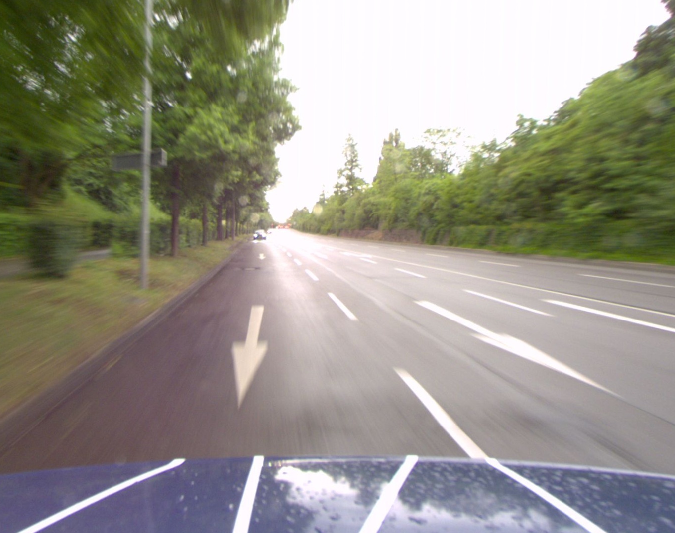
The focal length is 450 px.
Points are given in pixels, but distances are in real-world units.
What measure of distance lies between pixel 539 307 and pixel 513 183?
721 inches

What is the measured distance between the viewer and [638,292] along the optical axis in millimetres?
12515

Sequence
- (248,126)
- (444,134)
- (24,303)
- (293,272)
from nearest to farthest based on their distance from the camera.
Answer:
(24,303), (248,126), (293,272), (444,134)

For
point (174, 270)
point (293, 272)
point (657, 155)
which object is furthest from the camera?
point (657, 155)

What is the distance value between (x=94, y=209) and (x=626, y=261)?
25.4m

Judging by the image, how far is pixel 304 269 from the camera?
1855 cm

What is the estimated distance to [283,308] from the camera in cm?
948

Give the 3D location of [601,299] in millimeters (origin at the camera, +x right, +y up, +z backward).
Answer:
(5498, -651, -11065)

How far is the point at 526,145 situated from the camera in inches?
1124

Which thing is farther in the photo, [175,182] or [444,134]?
[444,134]

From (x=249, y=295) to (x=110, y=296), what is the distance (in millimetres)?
3704

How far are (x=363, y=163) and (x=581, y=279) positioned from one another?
209ft

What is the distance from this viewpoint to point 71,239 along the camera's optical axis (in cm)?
766

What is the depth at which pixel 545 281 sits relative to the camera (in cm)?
1465

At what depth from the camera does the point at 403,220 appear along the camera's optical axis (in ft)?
139

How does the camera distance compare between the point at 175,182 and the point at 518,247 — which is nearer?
the point at 175,182

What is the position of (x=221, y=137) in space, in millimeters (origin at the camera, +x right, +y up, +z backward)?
(-3471, 3752, -12585)

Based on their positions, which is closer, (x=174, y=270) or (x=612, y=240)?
(x=174, y=270)

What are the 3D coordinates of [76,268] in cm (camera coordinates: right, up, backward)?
(-500, -6, -794)

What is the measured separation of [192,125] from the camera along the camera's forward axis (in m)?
13.5

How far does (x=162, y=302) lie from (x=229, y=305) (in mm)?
1435

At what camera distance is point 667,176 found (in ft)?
59.0

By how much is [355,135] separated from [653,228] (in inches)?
2496
